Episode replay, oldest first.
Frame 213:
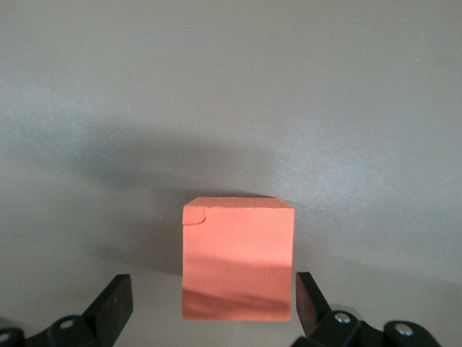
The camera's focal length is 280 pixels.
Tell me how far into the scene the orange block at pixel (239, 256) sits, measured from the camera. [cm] 14.9 centimeters
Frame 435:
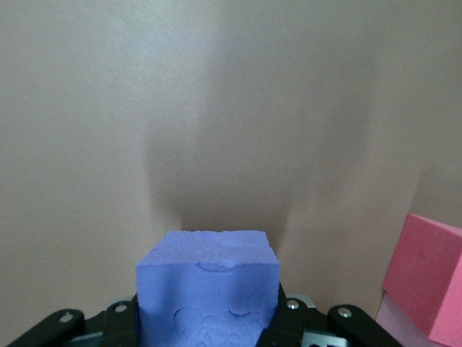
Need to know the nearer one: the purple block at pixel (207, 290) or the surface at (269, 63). the purple block at pixel (207, 290)
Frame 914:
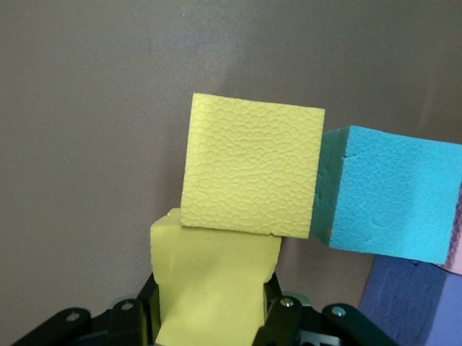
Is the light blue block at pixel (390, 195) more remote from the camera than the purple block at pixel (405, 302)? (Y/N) N
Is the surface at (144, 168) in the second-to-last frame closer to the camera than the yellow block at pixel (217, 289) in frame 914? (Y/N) N
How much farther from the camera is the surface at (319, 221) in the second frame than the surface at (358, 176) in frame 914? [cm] 7.2 centimeters
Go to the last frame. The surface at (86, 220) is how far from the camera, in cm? 18.5 centimeters
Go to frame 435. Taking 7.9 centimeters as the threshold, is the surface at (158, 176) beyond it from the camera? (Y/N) Y
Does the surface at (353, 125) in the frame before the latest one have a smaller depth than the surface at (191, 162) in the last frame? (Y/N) N
